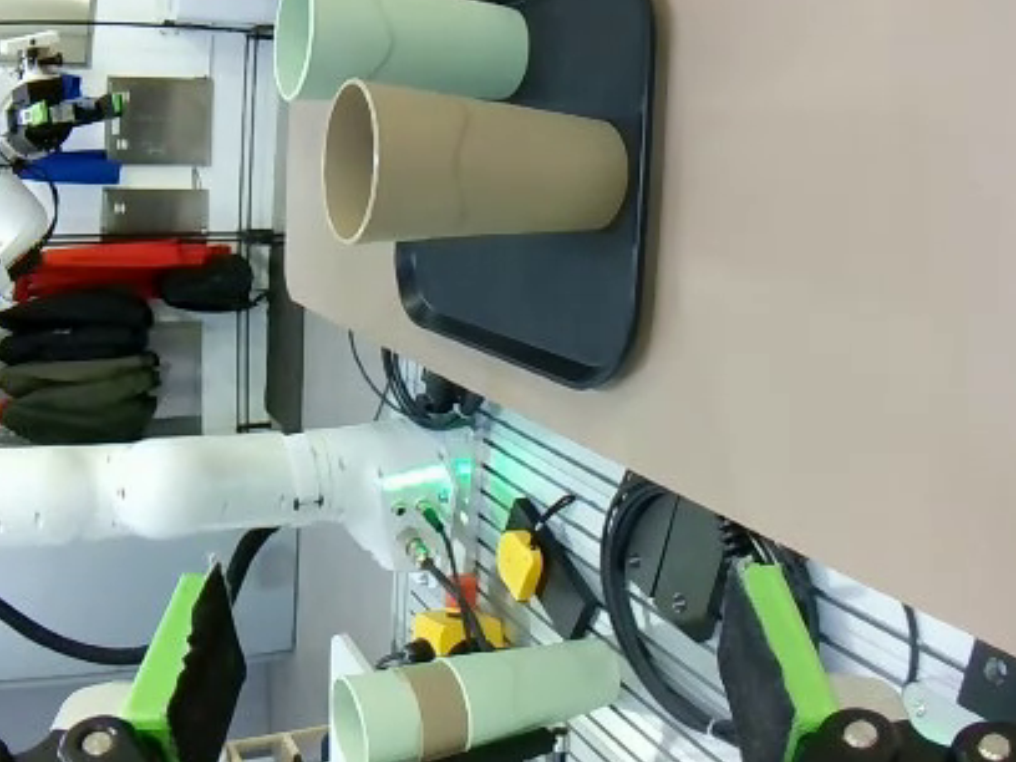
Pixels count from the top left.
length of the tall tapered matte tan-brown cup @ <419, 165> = 17.0 cm
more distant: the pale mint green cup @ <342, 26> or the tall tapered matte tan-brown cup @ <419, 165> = The pale mint green cup
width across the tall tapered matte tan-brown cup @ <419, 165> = 7.1 cm
